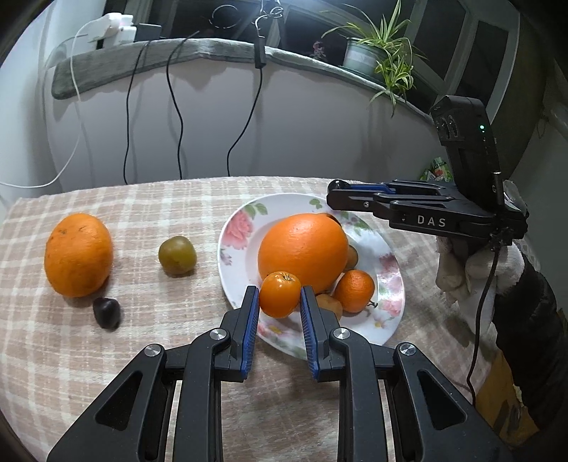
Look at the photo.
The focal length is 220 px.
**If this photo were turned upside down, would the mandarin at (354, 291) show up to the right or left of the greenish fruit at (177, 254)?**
Left.

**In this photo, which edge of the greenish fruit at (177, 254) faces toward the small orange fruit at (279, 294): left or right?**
Right.

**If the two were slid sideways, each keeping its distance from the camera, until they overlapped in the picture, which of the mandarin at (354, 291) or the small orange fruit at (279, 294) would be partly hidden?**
The mandarin.

